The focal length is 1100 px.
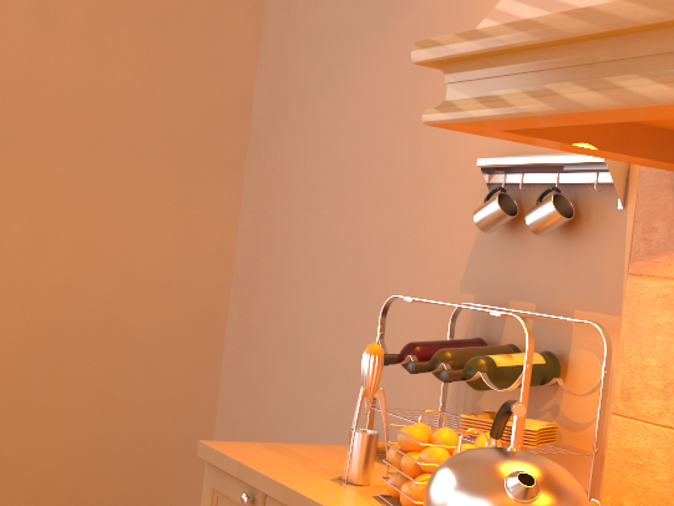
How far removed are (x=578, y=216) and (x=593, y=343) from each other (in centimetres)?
28

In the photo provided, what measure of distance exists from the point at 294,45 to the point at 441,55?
6.49ft

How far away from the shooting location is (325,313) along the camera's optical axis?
3.27m

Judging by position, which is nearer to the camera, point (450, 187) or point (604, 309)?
point (604, 309)

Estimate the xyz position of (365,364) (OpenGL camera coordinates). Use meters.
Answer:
(0.06, -0.22, -2.23)

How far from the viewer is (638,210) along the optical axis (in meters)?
2.08

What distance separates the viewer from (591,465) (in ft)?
7.62

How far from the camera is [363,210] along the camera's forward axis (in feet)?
10.4

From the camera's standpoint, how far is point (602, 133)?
6.03 feet

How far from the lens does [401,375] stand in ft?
9.57

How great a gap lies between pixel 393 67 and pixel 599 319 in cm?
107

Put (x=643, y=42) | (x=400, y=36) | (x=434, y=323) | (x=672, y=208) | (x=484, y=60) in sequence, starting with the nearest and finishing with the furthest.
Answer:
(x=643, y=42) → (x=484, y=60) → (x=672, y=208) → (x=434, y=323) → (x=400, y=36)

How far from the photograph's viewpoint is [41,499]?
3.52 m

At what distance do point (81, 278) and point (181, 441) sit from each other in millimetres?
674

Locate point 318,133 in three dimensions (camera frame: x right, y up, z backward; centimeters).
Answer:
(-6, 37, -342)

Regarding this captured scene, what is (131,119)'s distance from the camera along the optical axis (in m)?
3.61

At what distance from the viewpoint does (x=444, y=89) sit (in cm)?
289

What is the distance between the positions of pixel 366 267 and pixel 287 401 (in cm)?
57

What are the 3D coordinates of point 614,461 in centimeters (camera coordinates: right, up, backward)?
(50, -38, -207)

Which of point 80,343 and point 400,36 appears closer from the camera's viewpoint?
point 400,36

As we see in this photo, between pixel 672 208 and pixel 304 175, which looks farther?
pixel 304 175

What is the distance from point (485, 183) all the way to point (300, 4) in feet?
3.96

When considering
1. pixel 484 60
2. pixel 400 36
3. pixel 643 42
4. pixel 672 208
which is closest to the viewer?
pixel 643 42
